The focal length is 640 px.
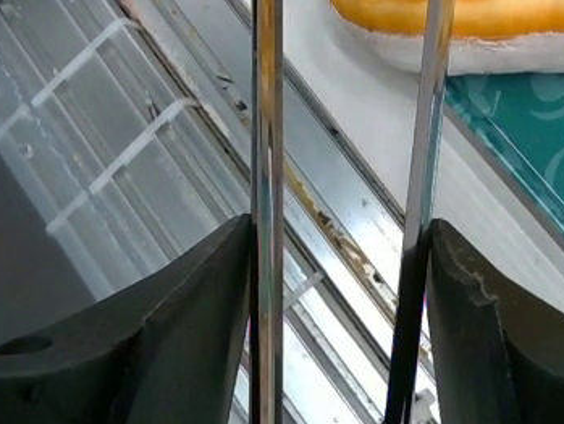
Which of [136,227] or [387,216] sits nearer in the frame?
[387,216]

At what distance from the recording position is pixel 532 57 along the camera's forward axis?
196mm

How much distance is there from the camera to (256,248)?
0.470ft

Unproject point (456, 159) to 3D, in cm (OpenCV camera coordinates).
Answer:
(6.9, -2.1, 24.5)

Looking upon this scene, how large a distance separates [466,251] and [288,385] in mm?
175

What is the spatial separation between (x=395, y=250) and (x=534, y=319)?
17.5cm

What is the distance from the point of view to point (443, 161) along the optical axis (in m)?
0.247

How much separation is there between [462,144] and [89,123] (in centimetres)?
17.5

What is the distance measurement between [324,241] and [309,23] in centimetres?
9.3

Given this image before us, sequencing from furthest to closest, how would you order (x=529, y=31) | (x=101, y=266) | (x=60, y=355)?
(x=101, y=266), (x=529, y=31), (x=60, y=355)

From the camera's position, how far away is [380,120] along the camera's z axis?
256 millimetres

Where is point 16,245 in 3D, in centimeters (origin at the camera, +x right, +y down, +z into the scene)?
(-12.6, 1.5, 32.4)

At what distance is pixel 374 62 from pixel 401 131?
0.102 feet

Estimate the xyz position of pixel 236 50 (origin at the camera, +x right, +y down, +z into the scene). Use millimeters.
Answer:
(-20, -72, 284)

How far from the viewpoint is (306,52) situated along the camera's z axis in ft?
0.873

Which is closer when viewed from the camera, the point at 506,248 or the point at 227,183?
the point at 506,248

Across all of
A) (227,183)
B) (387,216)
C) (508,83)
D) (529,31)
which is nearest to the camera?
(529,31)

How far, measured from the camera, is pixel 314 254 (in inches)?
10.80

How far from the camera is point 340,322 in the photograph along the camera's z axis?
0.271 metres

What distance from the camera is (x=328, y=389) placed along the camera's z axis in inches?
10.74

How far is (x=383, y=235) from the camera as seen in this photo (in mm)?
262

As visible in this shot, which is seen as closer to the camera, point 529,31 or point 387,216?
point 529,31

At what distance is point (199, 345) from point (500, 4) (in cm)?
14.4
